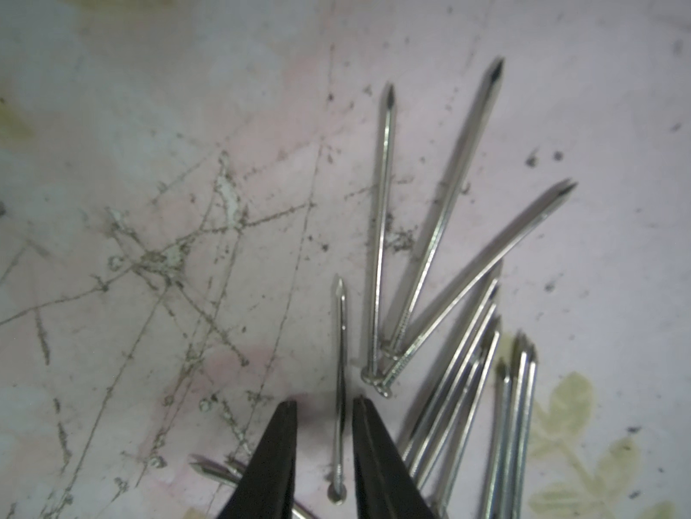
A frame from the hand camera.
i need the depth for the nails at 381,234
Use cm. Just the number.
8.0
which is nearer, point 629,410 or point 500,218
point 500,218
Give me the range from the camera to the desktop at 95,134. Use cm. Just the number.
6.9
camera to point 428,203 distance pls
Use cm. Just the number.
7.9
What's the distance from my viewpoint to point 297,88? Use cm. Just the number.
6.9
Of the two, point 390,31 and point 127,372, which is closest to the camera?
point 390,31
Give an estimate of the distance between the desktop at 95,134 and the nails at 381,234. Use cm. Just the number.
7.8
